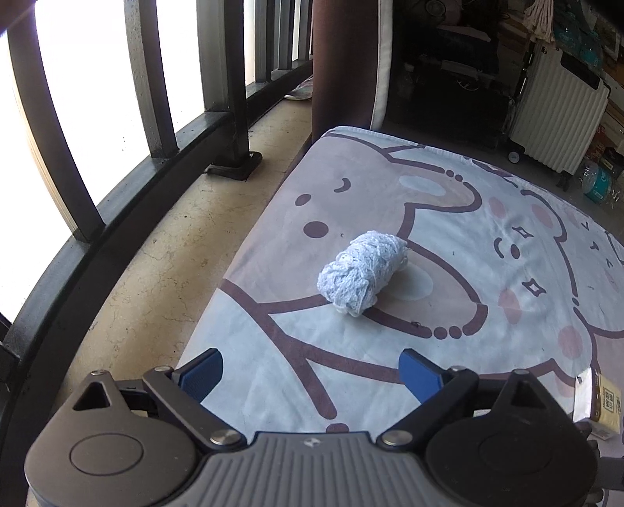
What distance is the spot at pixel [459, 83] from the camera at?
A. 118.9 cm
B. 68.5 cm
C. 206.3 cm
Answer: B
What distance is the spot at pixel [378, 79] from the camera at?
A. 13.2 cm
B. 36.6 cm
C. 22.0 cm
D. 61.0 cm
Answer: B
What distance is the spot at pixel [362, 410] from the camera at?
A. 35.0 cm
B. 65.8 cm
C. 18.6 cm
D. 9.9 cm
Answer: C
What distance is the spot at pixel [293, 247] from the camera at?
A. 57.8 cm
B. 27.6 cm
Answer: B
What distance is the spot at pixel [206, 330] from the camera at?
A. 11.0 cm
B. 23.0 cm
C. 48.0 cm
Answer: B
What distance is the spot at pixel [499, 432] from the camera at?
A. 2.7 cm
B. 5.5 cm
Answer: B
